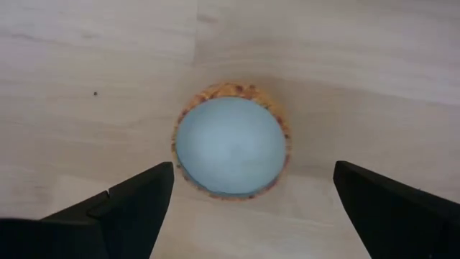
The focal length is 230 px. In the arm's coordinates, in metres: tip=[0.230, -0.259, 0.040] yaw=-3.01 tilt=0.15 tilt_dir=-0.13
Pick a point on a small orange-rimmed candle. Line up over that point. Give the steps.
Small orange-rimmed candle: pixel (231, 144)
Where the gripper would land: (255, 162)
Gap right in the picture ≈ -0.012 m
Gap up in the picture ≈ 0.010 m
Picture right, in the arm's axes = (cos(yaw), sin(yaw)) = (cos(-3.01), sin(-3.01)) = (-0.991, -0.131)
Picture up, in the arm's axes = (-sin(yaw), cos(yaw)) = (0.131, -0.991)
Move = gap right · picture right + gap up · picture up = -0.012 · (-0.991, -0.131) + 0.010 · (0.131, -0.991) = (0.013, -0.008) m
New position = tip + move = (0.230, -0.259) + (0.013, -0.008) = (0.243, -0.267) m
Distance to move = √(0.013² + (-0.008)²) = 0.015 m
Already lined up (within 0.02 m)? 0.015 < 0.02, so yes
